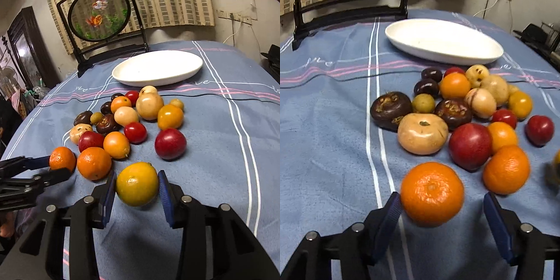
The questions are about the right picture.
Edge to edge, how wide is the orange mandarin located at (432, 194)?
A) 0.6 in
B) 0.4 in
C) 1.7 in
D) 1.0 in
C
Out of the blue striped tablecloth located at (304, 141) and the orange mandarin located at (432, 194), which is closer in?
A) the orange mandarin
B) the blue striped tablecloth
A
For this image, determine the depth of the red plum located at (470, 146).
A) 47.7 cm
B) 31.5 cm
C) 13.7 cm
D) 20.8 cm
C
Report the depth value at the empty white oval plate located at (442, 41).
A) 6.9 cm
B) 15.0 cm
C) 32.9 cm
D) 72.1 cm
C
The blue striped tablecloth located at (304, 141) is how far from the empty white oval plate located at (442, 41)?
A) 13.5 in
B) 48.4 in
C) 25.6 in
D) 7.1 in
A
